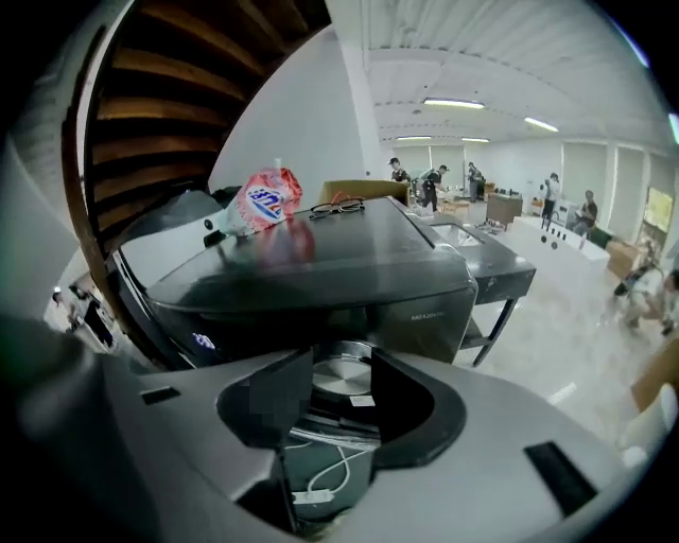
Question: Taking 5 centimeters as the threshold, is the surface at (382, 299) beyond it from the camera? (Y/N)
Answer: Y.

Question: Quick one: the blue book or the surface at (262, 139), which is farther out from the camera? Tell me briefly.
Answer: I can't answer that: there isn't a blue book in the photo.

